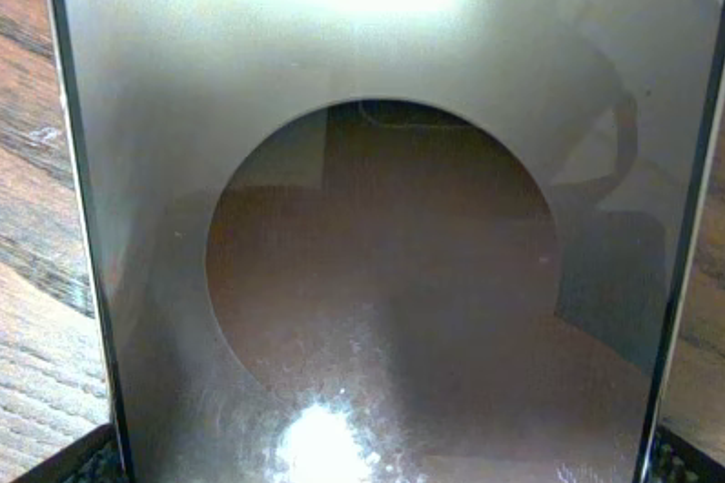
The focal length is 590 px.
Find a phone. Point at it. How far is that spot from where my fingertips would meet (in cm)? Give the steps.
Where the fingertips would meet: at (377, 461), depth ≈ 9.5 cm
Phone: at (392, 108), depth ≈ 7.5 cm
Forward = object depth − fingertip depth = 7.5 − 9.5 = -2.0 cm
Right of the fingertips ≈ 0.2 cm
Down from the fingertips ≈ -5.2 cm
Straight-line distance = √(forward² + right² + down²) = √((-2.0)² + 0.2² + (-5.2)²) = 5.6 cm
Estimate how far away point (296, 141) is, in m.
0.076
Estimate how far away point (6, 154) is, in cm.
7.9
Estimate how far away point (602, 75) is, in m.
0.075
